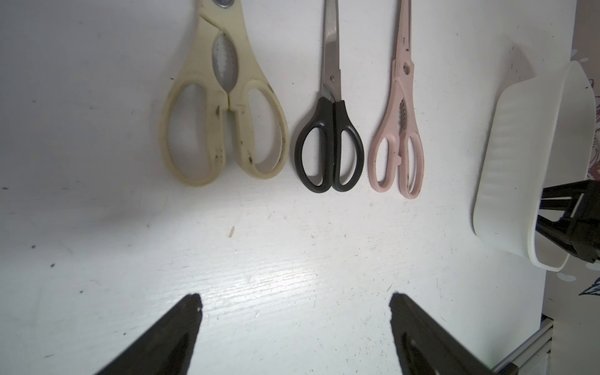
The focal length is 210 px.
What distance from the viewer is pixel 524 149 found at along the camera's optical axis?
0.26 meters

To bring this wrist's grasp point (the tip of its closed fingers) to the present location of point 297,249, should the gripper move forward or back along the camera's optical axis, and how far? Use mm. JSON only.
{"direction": "forward", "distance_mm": 84}

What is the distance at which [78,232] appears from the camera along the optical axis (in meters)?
0.12

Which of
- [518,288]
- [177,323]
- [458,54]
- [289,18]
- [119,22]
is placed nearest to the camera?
[177,323]

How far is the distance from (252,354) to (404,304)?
0.14m

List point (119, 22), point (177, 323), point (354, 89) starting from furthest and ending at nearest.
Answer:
point (354, 89), point (119, 22), point (177, 323)

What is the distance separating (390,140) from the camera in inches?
8.37

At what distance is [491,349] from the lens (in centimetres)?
36.7

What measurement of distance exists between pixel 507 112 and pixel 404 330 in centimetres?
36.2

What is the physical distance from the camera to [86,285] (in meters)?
0.12

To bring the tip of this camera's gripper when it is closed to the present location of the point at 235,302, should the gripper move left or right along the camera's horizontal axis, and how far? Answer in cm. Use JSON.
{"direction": "left", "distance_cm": 4.7}

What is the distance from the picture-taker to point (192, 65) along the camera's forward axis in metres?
0.13

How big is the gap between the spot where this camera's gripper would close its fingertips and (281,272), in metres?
0.08

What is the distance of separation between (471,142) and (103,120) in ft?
1.27

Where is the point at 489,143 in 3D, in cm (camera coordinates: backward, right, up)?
(-30.3, 27.9, 5.4)

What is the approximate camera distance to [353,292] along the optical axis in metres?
0.21

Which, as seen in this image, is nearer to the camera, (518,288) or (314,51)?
(314,51)

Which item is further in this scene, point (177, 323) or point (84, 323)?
point (84, 323)

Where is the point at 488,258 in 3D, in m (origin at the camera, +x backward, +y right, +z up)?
(-0.335, 0.307, -0.112)

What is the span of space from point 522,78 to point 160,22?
1.655 feet

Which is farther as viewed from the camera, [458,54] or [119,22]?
[458,54]

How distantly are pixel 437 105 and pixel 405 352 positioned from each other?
0.834 ft

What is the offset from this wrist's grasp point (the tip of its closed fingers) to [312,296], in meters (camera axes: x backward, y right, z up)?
(-0.094, 0.014, -0.045)

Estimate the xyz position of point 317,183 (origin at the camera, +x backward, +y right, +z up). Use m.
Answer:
(-0.182, 0.017, 0.000)

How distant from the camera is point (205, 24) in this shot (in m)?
0.13

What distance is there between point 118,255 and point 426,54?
32.4 centimetres

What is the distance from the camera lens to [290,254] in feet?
0.58
